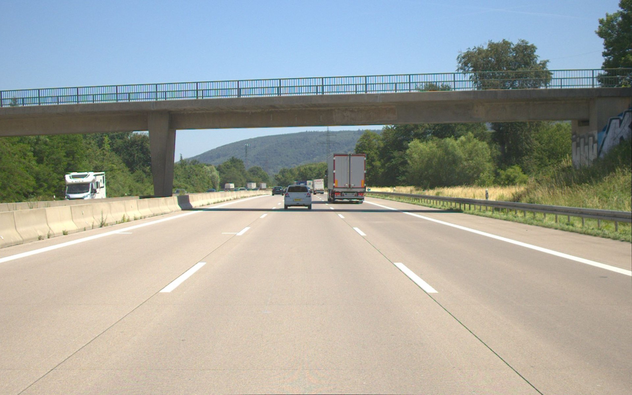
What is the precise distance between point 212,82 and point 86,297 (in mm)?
50648

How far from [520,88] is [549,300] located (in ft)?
155

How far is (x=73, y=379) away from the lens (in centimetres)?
885

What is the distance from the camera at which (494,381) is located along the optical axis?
872 centimetres

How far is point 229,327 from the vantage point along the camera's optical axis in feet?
39.4

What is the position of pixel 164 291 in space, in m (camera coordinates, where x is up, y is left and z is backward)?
(-1.38, 2.13, -16.03)

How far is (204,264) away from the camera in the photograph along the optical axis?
20.7 m

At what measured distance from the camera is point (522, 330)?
461 inches

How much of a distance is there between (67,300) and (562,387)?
7976 millimetres

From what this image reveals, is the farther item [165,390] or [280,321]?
[280,321]

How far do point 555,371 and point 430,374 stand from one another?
1046mm

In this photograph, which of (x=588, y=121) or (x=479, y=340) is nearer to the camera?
(x=479, y=340)

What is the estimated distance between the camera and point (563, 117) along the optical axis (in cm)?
6255

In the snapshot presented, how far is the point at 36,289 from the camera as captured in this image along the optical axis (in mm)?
16055

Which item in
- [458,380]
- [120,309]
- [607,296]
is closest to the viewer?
[458,380]

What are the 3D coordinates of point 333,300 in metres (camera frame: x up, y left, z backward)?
(-1.39, -0.26, -14.72)

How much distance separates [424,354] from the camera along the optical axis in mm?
10182

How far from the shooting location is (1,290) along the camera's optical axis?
1592cm

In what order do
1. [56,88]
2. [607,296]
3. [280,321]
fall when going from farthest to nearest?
[56,88] → [607,296] → [280,321]

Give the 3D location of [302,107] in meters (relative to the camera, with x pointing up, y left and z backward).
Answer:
(5.00, 0.68, -65.65)

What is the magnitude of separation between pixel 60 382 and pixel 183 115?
194 feet

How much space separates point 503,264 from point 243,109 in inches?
1824

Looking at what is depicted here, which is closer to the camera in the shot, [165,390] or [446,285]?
[165,390]
